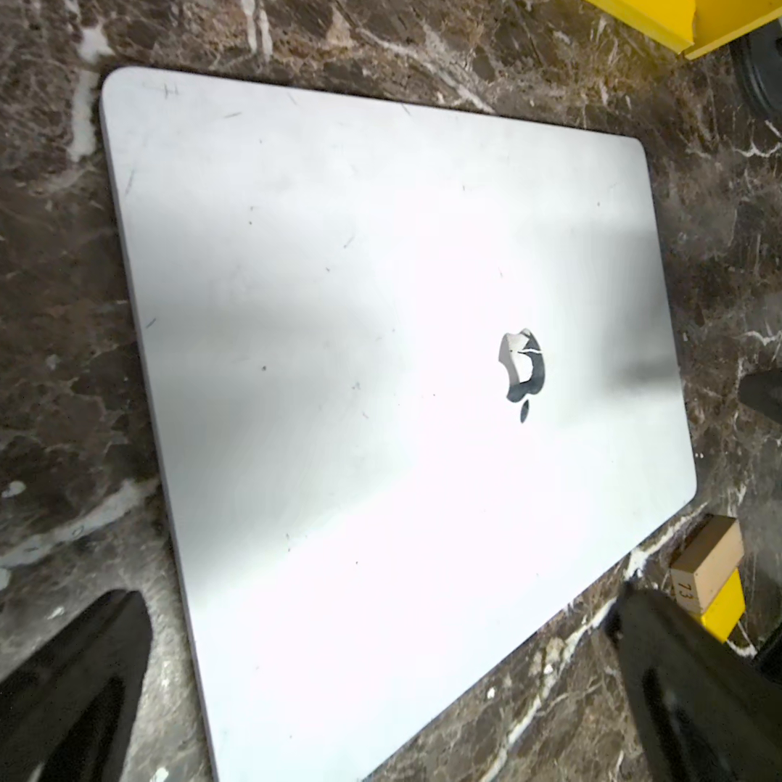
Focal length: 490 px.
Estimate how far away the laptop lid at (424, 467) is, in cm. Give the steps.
Actual size: about 22.1 cm
Endpoints: (367, 99), (460, 694)
Size in pixels = sqrt((460 - 367)^2 + (694 - 99)^2) = 602 px
Depth = focal length * actual size / size in pixels = 490 * 22.1 / 602 = 18.0 cm
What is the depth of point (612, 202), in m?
0.291
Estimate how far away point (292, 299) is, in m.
0.163
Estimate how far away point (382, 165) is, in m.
0.191
